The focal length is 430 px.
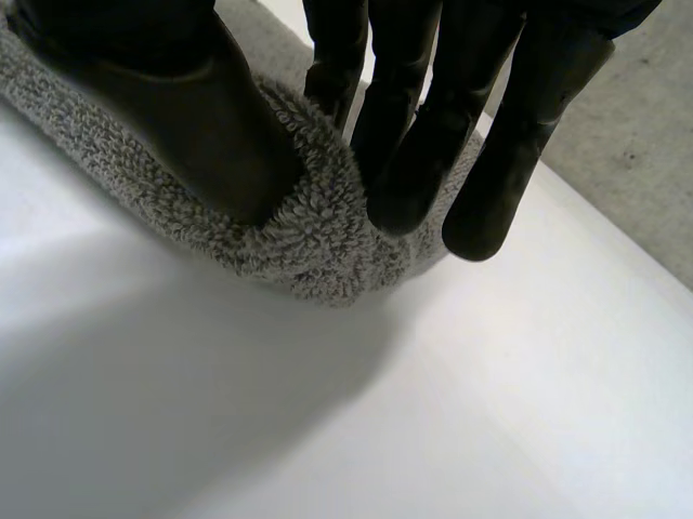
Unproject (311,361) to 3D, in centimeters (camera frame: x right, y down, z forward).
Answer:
(-1.1, 3.8, 15.2)

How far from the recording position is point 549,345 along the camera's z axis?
234mm

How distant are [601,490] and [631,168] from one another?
52.0 centimetres

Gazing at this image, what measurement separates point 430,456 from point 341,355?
4.8 centimetres

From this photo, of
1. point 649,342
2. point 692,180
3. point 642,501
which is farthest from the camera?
point 692,180

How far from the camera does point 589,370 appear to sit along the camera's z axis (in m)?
0.24

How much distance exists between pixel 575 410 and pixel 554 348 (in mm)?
35

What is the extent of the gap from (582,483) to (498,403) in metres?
0.05

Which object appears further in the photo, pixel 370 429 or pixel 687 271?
pixel 687 271

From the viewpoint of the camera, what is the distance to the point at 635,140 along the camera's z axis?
560mm

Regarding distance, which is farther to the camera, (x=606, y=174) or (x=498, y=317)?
(x=606, y=174)

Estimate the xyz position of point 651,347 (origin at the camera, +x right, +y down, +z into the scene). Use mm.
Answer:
(233, 69, 319)

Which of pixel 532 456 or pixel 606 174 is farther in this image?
pixel 606 174

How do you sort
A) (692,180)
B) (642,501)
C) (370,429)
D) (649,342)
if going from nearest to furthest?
1. (370,429)
2. (642,501)
3. (649,342)
4. (692,180)

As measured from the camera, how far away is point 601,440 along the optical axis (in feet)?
0.68

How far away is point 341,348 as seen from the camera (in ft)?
0.53

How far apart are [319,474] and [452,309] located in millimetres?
110

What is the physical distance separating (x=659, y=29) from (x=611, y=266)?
328 mm

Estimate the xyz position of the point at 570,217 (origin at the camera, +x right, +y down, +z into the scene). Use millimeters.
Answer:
(254, -43, 475)

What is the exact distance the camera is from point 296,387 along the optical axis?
0.471 ft

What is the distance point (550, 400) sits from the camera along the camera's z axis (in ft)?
0.67

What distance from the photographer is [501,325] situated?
224 mm

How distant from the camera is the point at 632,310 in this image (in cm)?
35.6
